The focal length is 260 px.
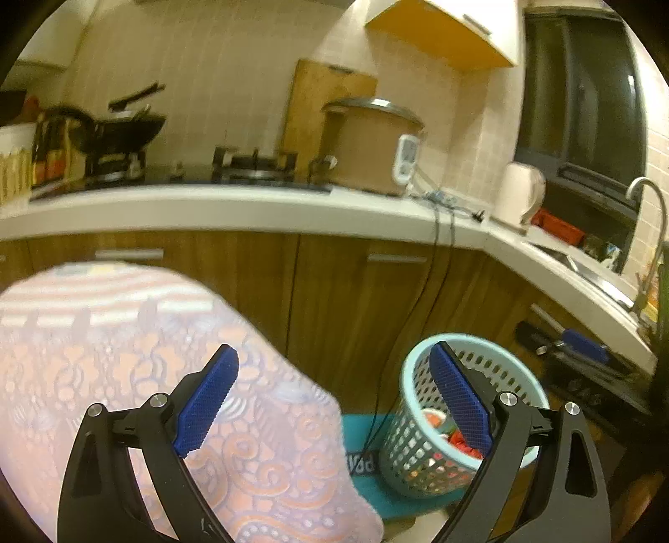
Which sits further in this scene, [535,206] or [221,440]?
[535,206]

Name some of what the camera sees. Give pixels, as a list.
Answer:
- basket [418,439]
- pink patterned cloth [105,376]

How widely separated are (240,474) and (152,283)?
26.1 cm

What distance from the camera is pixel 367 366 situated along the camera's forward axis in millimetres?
642

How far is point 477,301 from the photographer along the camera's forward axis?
0.58 m

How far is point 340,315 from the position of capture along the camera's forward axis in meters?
0.53

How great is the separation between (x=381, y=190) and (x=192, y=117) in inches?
27.49

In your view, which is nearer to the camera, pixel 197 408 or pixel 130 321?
pixel 197 408

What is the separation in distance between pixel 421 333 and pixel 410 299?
0.455 ft

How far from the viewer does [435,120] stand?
92.3cm

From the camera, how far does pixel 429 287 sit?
56.9 centimetres

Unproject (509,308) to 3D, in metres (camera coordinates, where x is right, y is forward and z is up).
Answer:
(0.398, 0.482, -0.069)

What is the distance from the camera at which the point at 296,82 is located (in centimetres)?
69.4

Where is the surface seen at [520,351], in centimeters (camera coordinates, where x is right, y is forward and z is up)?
(41.2, 44.1, -16.4)

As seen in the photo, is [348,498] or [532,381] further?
[532,381]

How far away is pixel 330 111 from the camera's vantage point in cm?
52.3

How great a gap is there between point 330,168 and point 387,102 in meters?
0.22

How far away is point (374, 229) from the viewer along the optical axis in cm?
43.4
